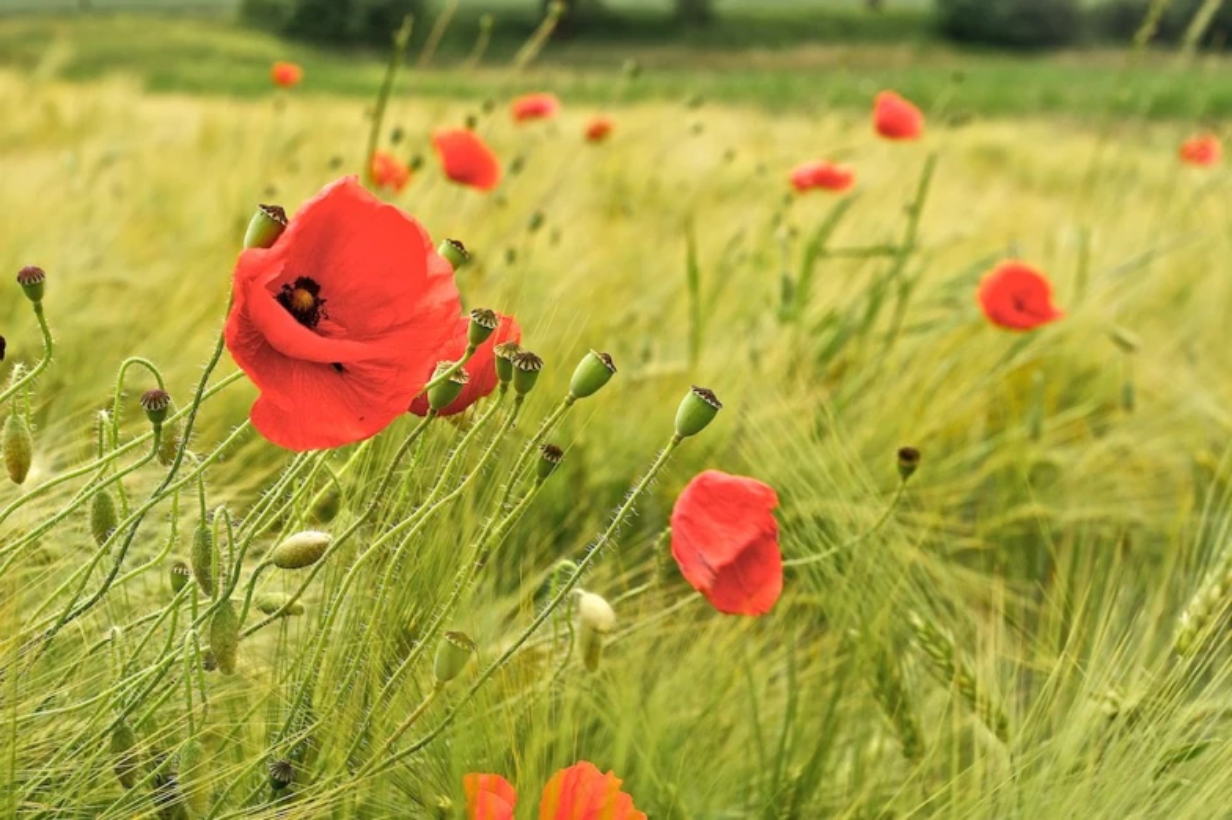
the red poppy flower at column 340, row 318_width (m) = 0.071
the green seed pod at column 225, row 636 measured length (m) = 0.019
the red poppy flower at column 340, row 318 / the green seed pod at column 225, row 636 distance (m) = 0.097
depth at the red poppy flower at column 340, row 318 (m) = 0.548
